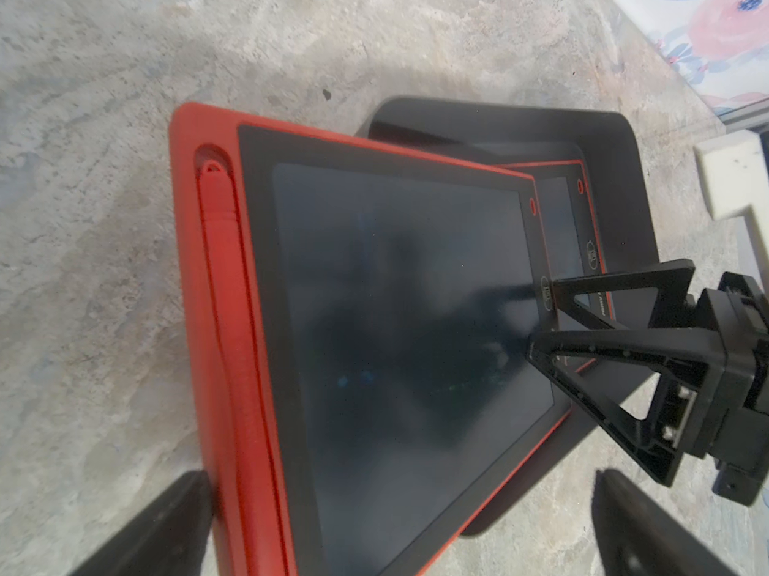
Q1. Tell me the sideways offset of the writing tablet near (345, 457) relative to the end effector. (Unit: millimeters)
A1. left 17 mm

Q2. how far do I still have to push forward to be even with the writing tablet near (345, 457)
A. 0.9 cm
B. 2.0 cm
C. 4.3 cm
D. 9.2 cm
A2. B.

